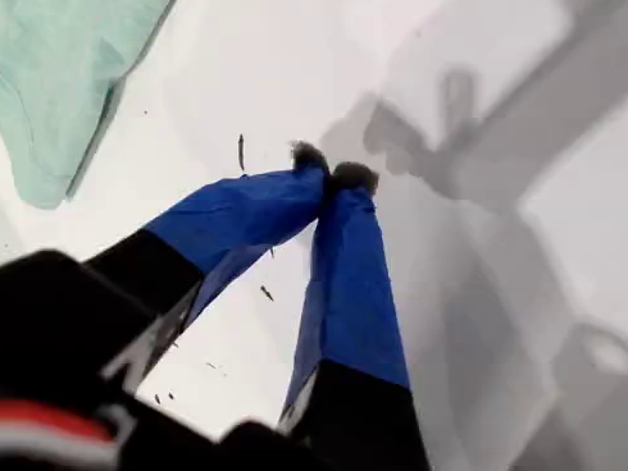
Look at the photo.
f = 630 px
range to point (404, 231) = 0.157 m
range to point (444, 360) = 0.160 m
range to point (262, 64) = 0.173 m
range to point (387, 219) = 0.159 m
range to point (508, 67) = 0.133 m
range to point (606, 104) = 0.123 m
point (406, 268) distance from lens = 0.159 m
